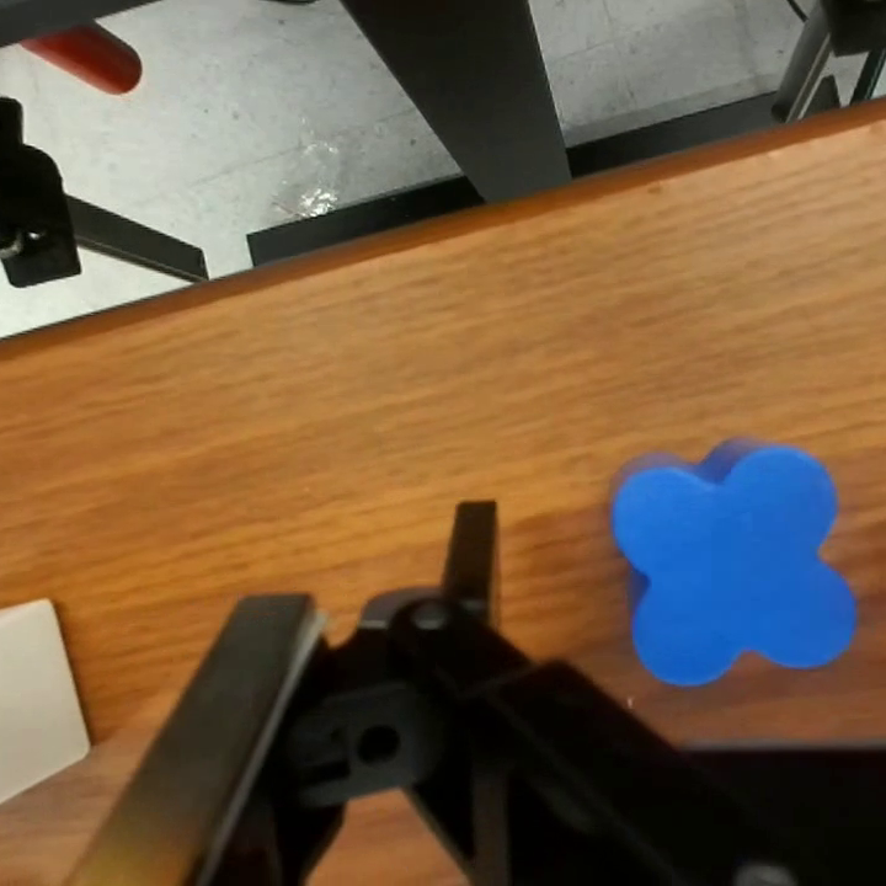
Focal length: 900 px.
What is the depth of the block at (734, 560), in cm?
14.8
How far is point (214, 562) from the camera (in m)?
0.19
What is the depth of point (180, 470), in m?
0.19
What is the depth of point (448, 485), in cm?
18.8
